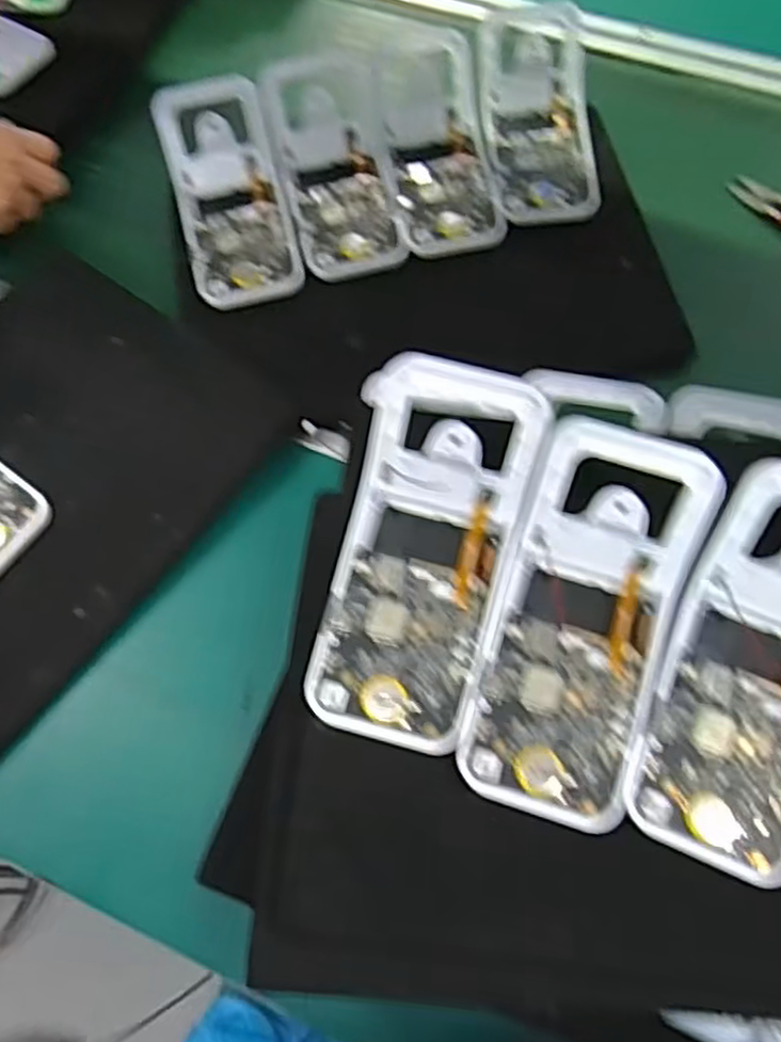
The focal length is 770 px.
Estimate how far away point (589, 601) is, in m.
0.335
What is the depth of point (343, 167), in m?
0.549
